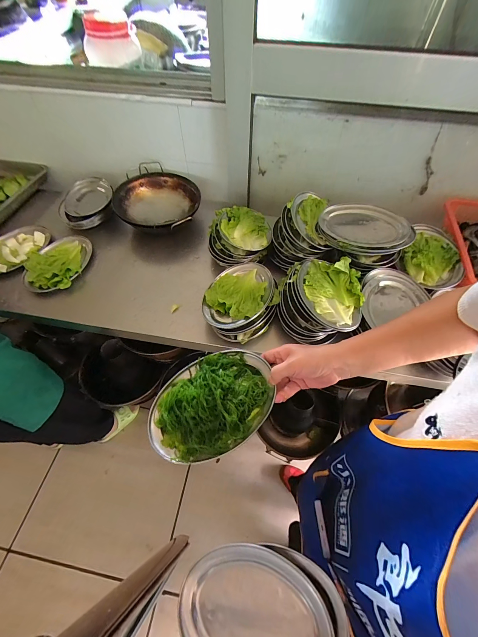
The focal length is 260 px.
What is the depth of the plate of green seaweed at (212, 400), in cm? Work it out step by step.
Edge pixels: (150, 407), (272, 406)
Actual size ≈ 19.3 cm
Size in pixels = √((272 - 150)² + (407 - 406)²) = 122 px
Distance = focal length × actual size / size in pixels = 260 × 19.3 / 122 = 41.1 cm
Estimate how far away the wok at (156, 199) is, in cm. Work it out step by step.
Edge pixels: (112, 198), (201, 198)
Actual size ≈ 27.6 cm
Size in pixels = 201 - 112 = 89 px
Distance = focal length × actual size / size in pixels = 260 × 27.6 / 89 = 80.6 cm
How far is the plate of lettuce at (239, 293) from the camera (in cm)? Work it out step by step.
Edge pixels: (201, 304), (275, 304)
Actual size ≈ 18.0 cm
Size in pixels = 275 - 201 = 74 px
Distance = focal length × actual size / size in pixels = 260 × 18.0 / 74 = 63.2 cm
